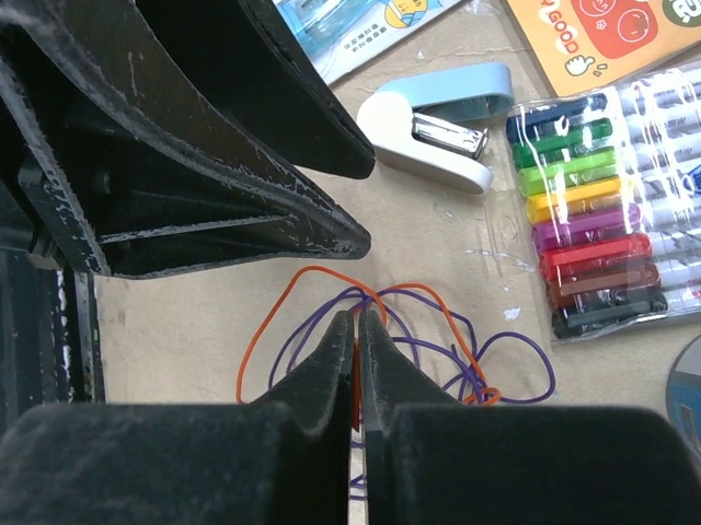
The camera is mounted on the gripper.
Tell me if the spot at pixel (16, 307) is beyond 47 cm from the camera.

No.

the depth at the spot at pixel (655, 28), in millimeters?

195 mm.

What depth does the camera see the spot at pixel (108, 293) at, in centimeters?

28.5 cm.

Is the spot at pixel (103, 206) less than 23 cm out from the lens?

Yes.

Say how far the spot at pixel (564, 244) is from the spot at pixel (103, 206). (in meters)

0.167 m.

